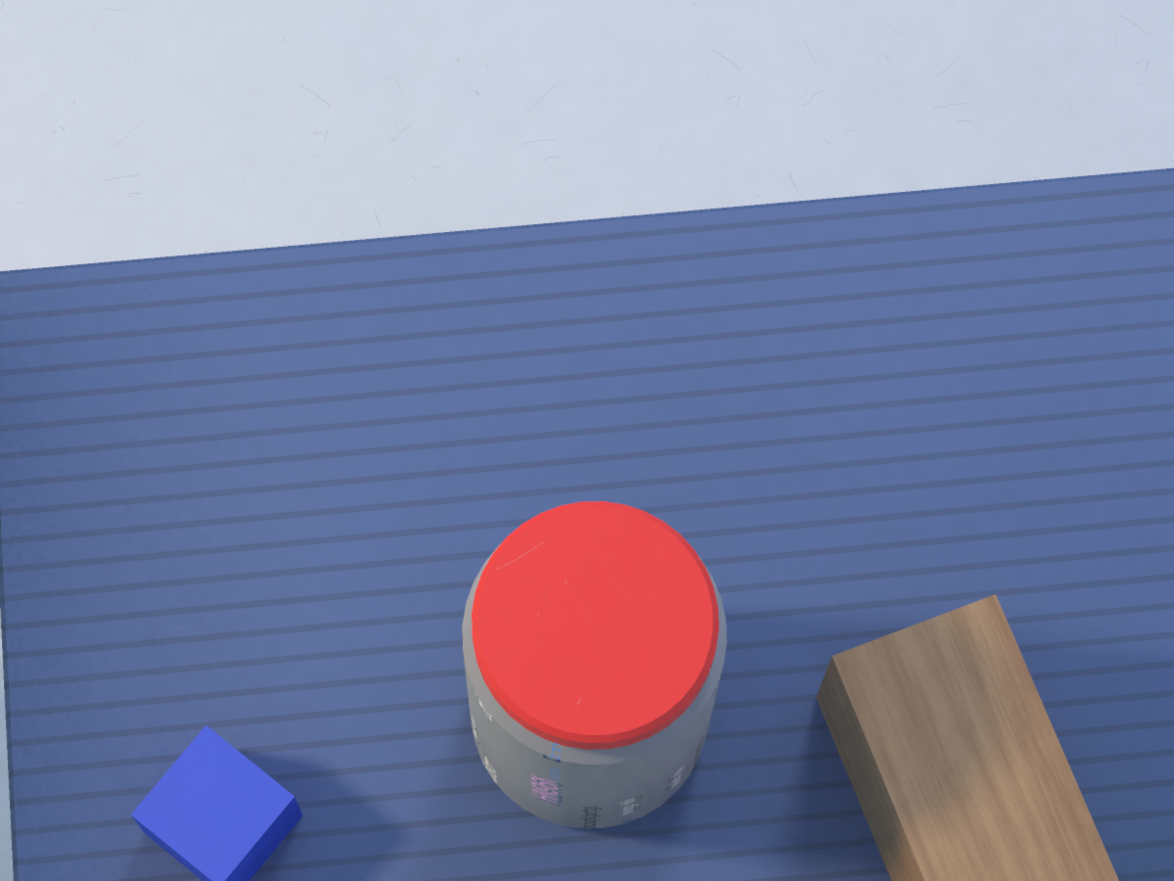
Based on this photo, what's the distance between the cube at (217, 811) and the point at (193, 283)? Tell me briefly.
=> Just about 205 millimetres.
Straight-line distance, the point at (982, 804) to the jar at (592, 663)? Tell me briefly.
=> 154 millimetres or so.
Estimate how far from the lens the jar at (592, 663) is. Answer in a sentence.
=> It's roughly 989 millimetres from the lens.
What's the distance from my viewpoint to the cube at (217, 811)? Tell me briefly.
=> Maybe 1083 millimetres.
